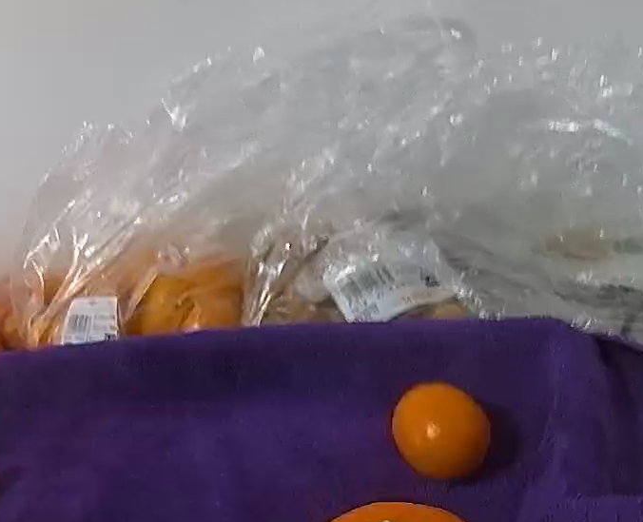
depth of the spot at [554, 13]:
31.1 centimetres
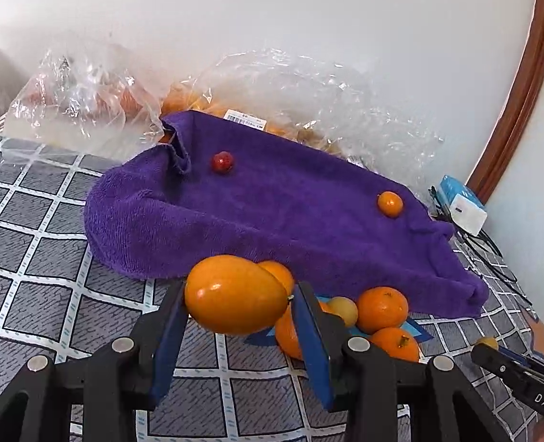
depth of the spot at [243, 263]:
11.1 centimetres
